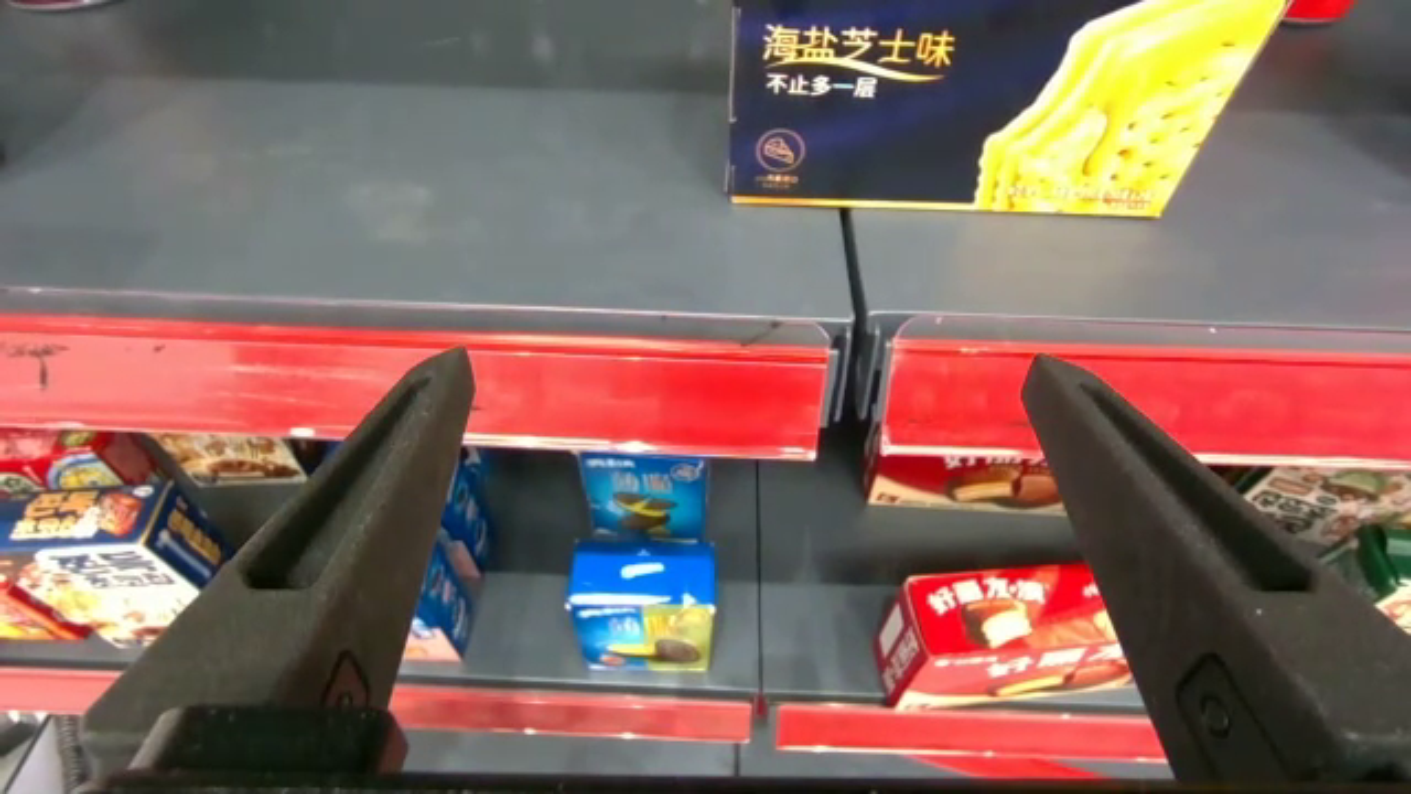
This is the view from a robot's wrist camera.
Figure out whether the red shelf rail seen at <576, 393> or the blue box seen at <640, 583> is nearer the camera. Pretty sure it's the red shelf rail.
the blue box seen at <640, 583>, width Around 9.7 cm, I'd say.
